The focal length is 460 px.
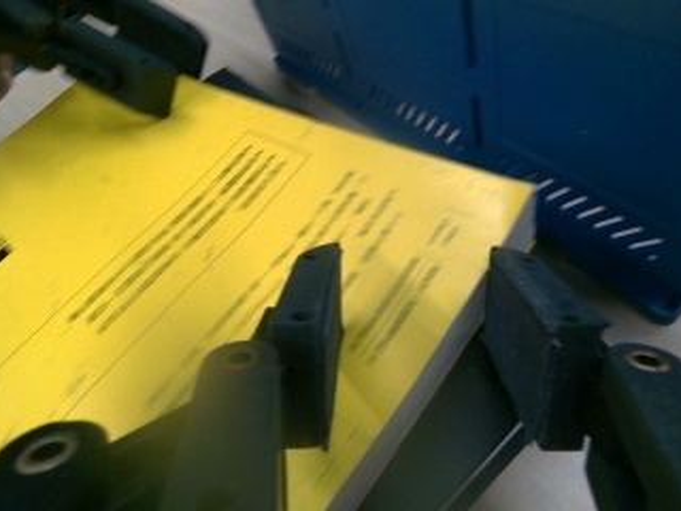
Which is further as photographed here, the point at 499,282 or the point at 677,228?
the point at 677,228

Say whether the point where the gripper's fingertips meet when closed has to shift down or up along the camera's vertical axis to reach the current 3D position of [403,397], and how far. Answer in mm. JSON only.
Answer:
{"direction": "down", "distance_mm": 21}

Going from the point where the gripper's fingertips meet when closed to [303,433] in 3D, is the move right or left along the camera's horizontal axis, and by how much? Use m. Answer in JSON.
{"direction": "left", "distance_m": 0.023}

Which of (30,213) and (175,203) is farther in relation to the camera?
(30,213)

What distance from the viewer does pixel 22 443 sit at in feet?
0.197

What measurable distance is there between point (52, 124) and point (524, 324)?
218mm

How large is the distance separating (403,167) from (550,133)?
0.163ft

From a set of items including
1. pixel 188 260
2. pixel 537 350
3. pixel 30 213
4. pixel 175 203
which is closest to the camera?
pixel 537 350

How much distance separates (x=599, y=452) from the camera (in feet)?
0.218

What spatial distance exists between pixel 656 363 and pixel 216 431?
0.204 feet

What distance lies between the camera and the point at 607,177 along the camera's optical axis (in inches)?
5.03

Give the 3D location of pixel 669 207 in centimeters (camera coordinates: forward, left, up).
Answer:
(11.7, -8.8, 1.3)

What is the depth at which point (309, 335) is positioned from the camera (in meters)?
0.070

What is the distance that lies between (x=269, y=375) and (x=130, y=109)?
6.22 inches

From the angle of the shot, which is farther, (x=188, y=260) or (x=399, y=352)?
(x=188, y=260)

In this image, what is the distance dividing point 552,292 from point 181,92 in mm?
171

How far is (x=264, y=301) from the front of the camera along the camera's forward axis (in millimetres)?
111

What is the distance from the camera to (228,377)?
6.5cm

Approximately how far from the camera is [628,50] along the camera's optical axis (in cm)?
9.8

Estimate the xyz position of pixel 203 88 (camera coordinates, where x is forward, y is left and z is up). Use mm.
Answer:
(193, 56, 68)

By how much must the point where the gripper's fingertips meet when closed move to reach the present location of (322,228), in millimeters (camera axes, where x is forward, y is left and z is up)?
(9, 21, 13)

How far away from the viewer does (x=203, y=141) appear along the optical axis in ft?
0.570

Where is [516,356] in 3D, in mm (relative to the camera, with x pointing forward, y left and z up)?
(83, -32, -19)

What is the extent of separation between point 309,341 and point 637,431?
0.045 m

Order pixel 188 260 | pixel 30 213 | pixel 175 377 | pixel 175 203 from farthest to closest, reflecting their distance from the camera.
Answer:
1. pixel 30 213
2. pixel 175 203
3. pixel 188 260
4. pixel 175 377

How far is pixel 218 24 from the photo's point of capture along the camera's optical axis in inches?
13.70

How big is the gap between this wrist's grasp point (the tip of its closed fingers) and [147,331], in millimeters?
68
